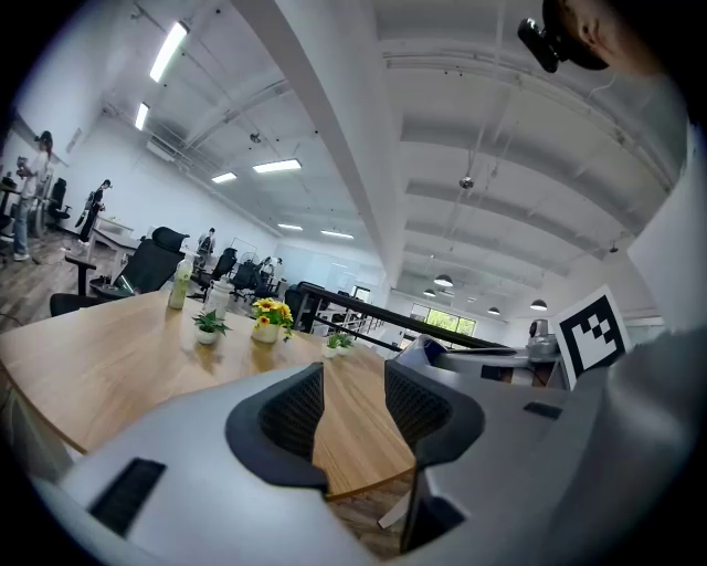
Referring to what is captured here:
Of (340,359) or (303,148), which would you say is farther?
(303,148)

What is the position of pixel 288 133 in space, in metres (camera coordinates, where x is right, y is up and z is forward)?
(-1.241, 2.879, 2.444)

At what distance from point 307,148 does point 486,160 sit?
10.796 ft

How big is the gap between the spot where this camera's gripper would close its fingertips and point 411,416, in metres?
0.05

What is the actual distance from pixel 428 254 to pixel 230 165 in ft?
21.98

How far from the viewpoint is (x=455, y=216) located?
3.53 metres

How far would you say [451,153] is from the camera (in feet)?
6.86

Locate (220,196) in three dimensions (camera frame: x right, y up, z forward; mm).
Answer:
(-4229, 2765, 4119)

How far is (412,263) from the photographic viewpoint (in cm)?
585.7

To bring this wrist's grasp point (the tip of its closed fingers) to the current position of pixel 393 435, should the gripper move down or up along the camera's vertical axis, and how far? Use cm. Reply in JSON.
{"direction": "down", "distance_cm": 30.0}

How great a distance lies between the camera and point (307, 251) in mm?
5812

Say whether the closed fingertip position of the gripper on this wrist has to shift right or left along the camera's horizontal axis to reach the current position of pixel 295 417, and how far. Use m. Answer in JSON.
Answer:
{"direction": "left", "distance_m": 0.036}

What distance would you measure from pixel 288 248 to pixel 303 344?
5797 millimetres

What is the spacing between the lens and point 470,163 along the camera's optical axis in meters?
1.67

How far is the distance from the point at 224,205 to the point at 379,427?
21.513 feet

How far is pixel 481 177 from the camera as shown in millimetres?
2311

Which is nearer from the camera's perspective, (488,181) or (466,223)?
(488,181)

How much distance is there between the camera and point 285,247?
589.1cm

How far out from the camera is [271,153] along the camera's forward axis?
3016 millimetres

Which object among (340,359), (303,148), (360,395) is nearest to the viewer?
(360,395)

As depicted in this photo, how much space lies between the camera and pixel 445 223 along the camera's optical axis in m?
3.96

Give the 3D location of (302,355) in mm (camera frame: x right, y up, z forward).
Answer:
(-200, -282, 606)

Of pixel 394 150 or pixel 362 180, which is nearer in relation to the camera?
pixel 362 180

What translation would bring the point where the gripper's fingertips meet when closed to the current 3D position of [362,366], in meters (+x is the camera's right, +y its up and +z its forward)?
(0.033, -0.317, 0.585)

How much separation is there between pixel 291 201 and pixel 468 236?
5.49 m

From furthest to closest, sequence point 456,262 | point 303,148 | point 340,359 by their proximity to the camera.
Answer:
point 456,262 → point 303,148 → point 340,359

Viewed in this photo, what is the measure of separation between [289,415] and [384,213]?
112.53 inches
